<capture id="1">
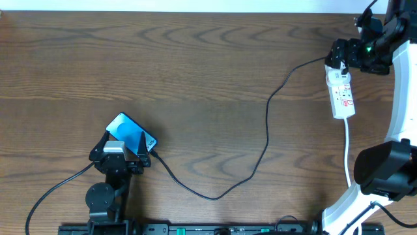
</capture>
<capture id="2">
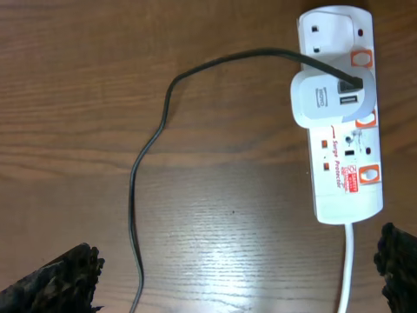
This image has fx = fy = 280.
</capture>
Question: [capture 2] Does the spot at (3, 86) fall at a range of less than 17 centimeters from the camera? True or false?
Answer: false

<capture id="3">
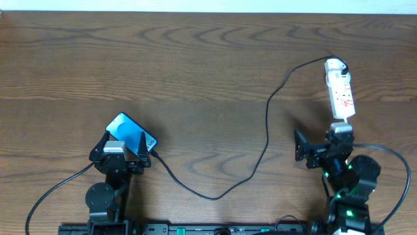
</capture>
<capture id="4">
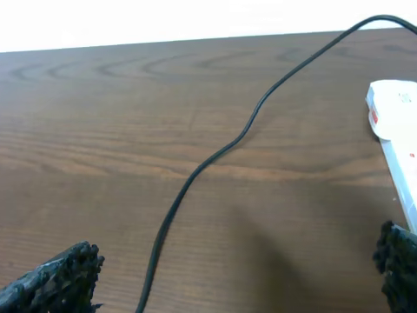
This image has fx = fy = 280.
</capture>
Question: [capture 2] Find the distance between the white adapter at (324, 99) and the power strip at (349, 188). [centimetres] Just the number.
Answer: 9.5

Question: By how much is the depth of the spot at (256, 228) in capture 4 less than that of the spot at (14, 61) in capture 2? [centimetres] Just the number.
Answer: 10.3

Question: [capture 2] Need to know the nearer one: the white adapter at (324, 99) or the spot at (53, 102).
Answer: white adapter at (324, 99)

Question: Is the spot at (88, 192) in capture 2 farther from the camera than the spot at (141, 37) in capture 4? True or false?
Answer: false

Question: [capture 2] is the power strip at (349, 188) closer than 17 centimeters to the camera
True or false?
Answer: false

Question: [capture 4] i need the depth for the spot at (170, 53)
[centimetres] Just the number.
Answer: 53.5

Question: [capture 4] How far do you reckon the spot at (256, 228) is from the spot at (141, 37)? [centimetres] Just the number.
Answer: 49.0

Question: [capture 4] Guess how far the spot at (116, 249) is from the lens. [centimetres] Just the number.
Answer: 26.7

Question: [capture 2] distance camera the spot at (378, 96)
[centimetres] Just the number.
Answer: 26.9

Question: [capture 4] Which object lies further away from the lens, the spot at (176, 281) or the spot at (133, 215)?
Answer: spot at (133, 215)

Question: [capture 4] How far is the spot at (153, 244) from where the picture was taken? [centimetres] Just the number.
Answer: 26.3

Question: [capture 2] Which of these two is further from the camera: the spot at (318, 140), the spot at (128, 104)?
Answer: spot at (128, 104)

